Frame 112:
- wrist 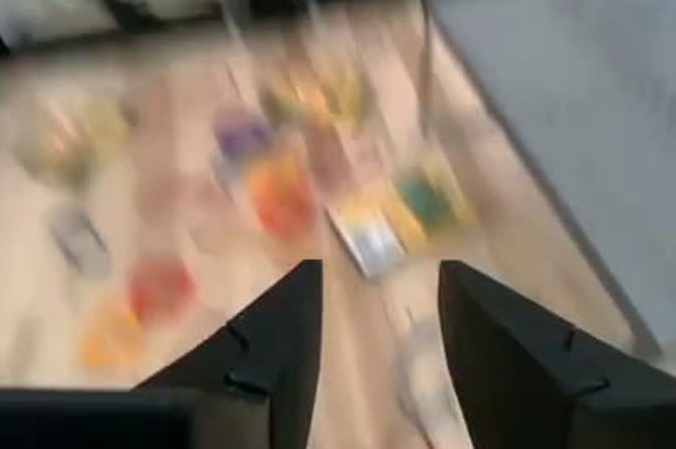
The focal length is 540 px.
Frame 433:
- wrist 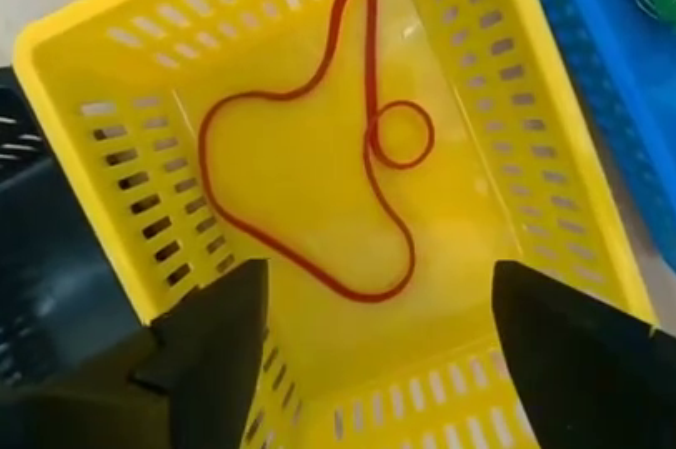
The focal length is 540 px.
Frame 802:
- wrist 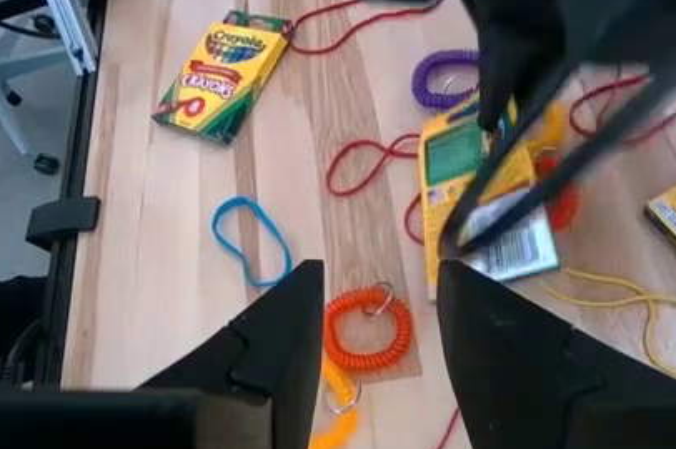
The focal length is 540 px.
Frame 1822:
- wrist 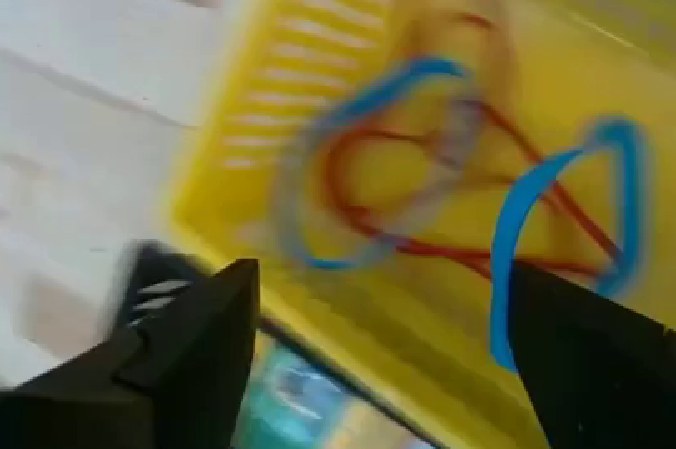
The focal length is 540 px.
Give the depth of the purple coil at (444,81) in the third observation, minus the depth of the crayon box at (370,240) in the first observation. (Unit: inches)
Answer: -3.6 inches
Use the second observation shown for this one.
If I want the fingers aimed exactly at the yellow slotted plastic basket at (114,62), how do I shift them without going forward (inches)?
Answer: left: 2.7 inches and up: 1.4 inches
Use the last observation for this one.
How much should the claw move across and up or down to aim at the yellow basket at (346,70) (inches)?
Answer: left: 0.2 inches and up: 1.2 inches
